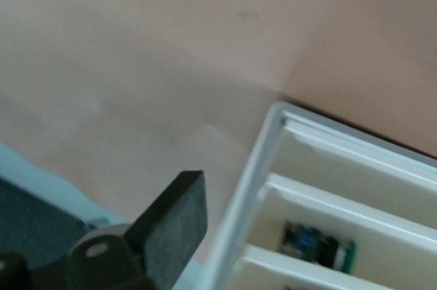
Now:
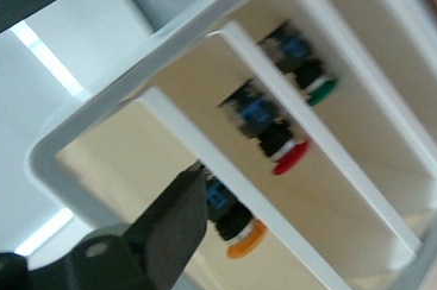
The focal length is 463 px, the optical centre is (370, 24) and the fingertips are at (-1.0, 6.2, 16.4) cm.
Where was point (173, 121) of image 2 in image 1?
out of view
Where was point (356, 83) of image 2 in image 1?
[369, 233]
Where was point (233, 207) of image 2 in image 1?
out of view
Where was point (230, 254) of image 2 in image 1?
out of view
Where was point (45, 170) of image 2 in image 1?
out of view
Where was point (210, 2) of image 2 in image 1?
[222, 242]
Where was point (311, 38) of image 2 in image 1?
[313, 224]
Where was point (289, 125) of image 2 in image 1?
out of view
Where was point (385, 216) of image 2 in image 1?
out of view
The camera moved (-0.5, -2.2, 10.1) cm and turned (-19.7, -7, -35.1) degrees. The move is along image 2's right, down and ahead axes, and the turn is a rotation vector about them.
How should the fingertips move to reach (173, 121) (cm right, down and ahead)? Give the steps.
In image 1: out of view, so can't triangulate
Depth ≈ 28.5 cm
Right of the camera = (x − centre x) × depth ÷ focal length = (173 − 370) × 28.5 ÷ 463 = -12.1 cm
Down from the camera = (y − centre y) × depth ÷ focal length = (121 − 24) × 28.5 ÷ 463 = 6.0 cm
From the fingertips = (right, down, depth) − fingertips = (-12.1, 6.0, 28.5) − (-1.0, 6.2, 16.4) = (-11.1, -0.2, 12.1) cm
Between the fingers? no
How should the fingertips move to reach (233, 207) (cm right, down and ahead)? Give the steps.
In image 1: out of view, so can't triangulate
Depth ≈ 35.2 cm
Right of the camera ≈ -10.5 cm
Down from the camera ≈ 14.1 cm
From the fingertips = (right, down, depth) − fingertips = (-10.5, 14.1, 35.2) − (-1.0, 6.2, 16.4) = (-9.5, 7.9, 18.8) cm
Between the fingers? no
